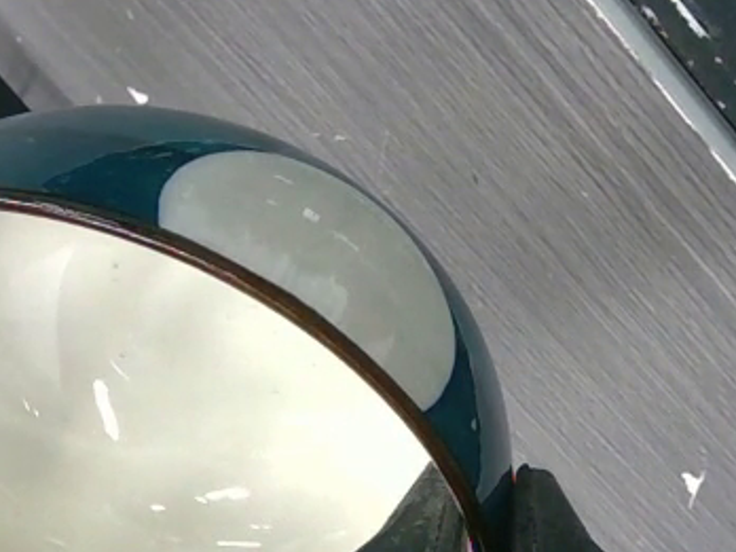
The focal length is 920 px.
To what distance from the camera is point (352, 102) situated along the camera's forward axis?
13.42 inches

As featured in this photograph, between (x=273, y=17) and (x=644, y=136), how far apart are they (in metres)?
0.141

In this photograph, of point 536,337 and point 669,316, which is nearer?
point 669,316

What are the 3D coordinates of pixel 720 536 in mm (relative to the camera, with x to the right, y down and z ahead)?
(144, 106, 351)

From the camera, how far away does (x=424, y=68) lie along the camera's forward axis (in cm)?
31.3

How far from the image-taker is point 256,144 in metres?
0.129

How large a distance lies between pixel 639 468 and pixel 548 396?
0.156ft

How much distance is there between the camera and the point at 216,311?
0.162 metres

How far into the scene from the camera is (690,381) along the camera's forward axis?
1.039ft

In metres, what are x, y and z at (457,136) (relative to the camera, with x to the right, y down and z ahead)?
(0.032, -0.048, 0.320)

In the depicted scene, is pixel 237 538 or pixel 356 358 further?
pixel 237 538

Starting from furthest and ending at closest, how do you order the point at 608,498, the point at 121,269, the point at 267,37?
the point at 608,498 → the point at 267,37 → the point at 121,269

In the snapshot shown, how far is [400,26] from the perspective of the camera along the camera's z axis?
1.016 ft

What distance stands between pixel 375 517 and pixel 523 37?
0.176m

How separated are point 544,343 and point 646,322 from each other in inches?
1.83

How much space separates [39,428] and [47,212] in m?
0.077

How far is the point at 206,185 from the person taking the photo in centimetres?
11.5

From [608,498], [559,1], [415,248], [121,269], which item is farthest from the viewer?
[608,498]

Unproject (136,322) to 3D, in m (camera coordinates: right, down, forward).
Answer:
(-0.039, 0.008, 0.165)

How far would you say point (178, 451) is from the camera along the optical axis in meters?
0.174

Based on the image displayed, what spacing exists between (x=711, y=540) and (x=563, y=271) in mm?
135

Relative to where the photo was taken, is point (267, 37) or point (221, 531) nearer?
point (221, 531)

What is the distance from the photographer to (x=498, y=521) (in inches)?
4.43
